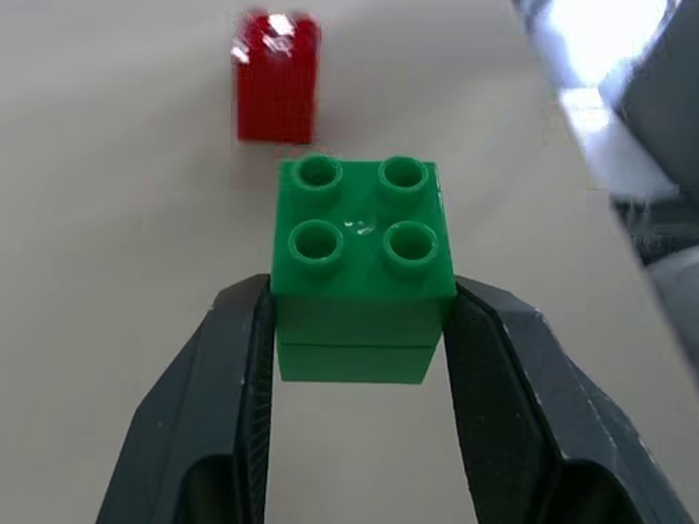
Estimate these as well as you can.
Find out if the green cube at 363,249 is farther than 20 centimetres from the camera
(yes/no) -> no
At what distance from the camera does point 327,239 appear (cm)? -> ~9 centimetres
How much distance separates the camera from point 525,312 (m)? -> ~0.08 metres
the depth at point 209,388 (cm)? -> ~7 centimetres
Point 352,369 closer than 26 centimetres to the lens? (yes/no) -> yes
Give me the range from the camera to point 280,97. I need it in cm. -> ~21 centimetres
